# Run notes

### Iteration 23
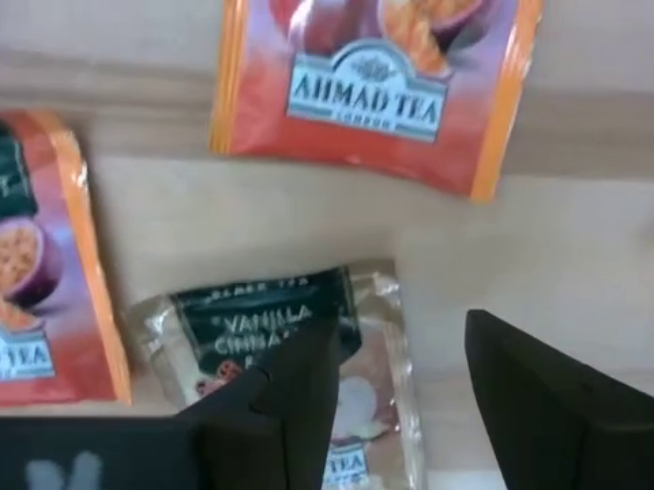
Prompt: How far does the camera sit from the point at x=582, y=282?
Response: 0.107 m

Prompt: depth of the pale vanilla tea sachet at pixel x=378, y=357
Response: 0.116 m


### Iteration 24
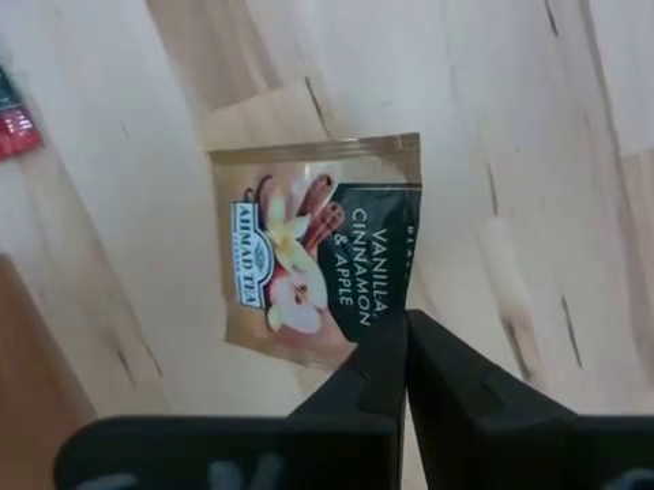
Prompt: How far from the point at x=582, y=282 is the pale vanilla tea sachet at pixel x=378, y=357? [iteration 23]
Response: 0.056 m

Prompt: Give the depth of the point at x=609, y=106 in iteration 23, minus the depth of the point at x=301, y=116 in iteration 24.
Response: -0.049 m

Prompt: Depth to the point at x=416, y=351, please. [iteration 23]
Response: 0.115 m

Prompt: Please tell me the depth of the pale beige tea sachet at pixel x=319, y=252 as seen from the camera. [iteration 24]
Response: 0.123 m

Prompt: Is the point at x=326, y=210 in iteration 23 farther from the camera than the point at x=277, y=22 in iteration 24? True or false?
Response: false

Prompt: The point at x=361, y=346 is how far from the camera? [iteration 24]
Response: 0.083 m

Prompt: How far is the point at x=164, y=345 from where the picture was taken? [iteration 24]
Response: 0.159 m

